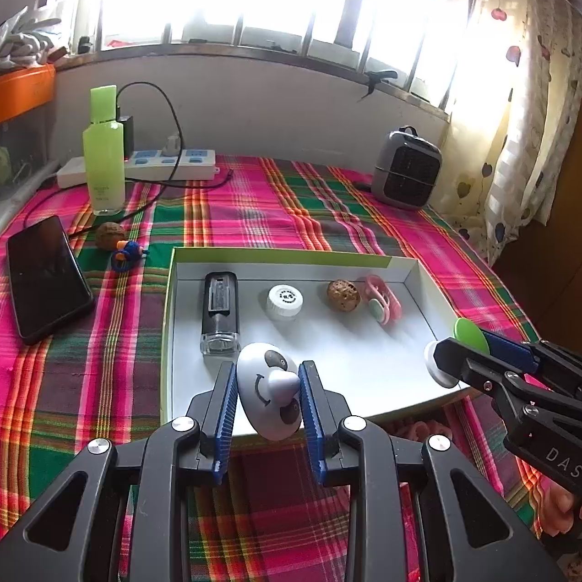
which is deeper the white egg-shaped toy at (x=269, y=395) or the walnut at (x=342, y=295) the walnut
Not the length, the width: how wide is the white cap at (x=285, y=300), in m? 0.028 metres
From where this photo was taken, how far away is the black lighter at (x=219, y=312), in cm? 19.0 centimetres
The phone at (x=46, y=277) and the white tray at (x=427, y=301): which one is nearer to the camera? the phone
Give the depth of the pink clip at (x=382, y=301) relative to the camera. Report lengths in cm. 23.6 centimetres
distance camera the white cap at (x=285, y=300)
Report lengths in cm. 21.4 centimetres
